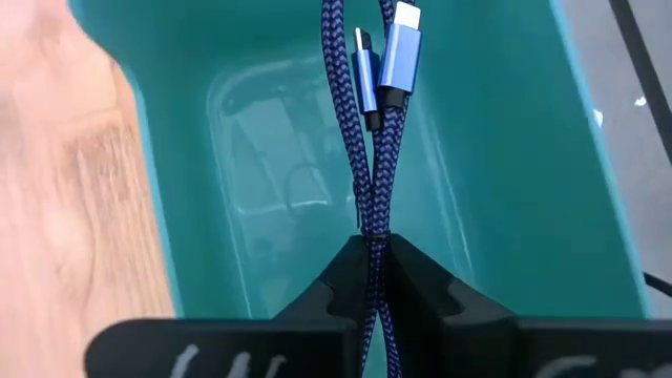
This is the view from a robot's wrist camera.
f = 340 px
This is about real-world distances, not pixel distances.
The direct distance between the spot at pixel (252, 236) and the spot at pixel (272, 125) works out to 5.4 cm.
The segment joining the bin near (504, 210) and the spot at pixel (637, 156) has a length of 119.1 cm.
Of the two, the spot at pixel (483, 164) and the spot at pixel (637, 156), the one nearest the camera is the spot at pixel (483, 164).
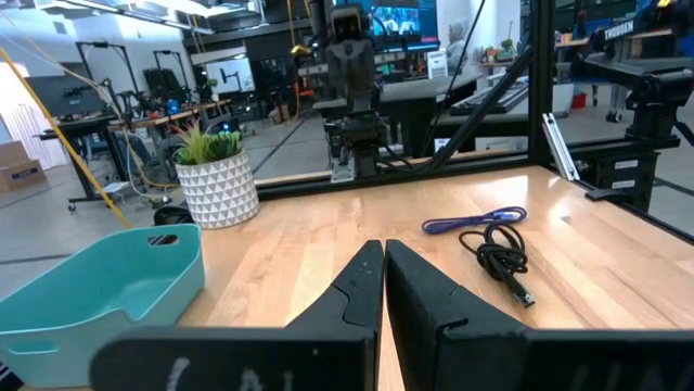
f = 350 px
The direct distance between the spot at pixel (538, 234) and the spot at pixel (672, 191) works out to 277.2 cm.
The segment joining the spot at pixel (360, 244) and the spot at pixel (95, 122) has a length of 449.5 cm.
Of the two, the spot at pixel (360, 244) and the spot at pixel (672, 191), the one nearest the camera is the spot at pixel (360, 244).
